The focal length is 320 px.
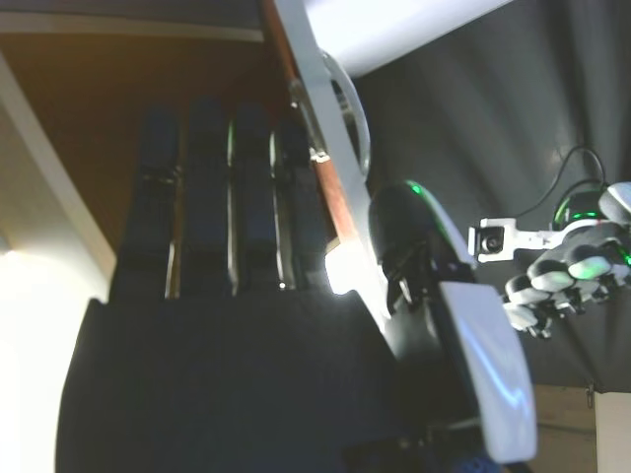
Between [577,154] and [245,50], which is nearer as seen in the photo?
[245,50]

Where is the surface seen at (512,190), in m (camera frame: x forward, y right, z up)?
(0.757, 0.479, 0.155)

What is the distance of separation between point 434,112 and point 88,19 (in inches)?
29.51

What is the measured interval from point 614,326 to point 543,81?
61.0 centimetres

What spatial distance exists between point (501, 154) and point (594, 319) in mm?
477

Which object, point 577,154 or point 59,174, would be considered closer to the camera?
point 59,174

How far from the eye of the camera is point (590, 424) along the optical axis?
5.400 feet

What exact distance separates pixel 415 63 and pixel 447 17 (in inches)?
6.19

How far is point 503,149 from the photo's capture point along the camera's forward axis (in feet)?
2.412

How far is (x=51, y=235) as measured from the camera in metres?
0.229

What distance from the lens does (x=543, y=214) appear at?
0.727 m

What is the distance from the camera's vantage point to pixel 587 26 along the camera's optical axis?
578 millimetres

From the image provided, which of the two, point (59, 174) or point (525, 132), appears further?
point (525, 132)

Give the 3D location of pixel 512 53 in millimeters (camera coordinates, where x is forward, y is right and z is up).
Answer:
(656, 426, 437)

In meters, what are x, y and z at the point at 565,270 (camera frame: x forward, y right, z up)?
(0.200, 0.164, -0.011)

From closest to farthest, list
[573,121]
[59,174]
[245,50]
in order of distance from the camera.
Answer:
1. [59,174]
2. [245,50]
3. [573,121]

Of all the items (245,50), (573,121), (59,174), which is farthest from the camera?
(573,121)

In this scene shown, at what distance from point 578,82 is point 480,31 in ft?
0.764

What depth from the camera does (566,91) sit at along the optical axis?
629 millimetres

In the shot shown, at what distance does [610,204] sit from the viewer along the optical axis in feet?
0.726

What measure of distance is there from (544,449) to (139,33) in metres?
2.361

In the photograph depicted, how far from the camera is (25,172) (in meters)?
0.204

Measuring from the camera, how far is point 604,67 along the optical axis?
58.4cm
